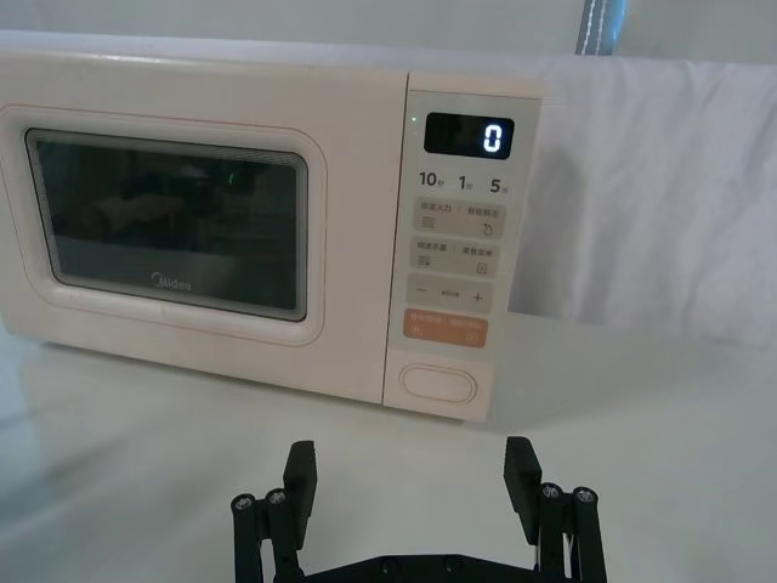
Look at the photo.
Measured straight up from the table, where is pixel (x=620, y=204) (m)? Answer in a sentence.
Its height is 0.128 meters.
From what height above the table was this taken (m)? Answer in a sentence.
The camera is at 0.242 meters.
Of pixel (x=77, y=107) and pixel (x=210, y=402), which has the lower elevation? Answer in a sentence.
It's pixel (x=210, y=402).
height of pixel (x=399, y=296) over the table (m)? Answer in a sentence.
It's 0.107 meters up.
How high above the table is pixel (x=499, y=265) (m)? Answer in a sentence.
It's 0.139 meters up.
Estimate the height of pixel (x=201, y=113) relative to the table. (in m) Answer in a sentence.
Its height is 0.216 meters.
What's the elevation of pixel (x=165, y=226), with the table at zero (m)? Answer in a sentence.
It's 0.132 meters up.
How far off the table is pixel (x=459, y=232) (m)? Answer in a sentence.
It's 0.158 meters up.
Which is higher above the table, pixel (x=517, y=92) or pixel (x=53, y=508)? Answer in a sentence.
Pixel (x=517, y=92) is higher.
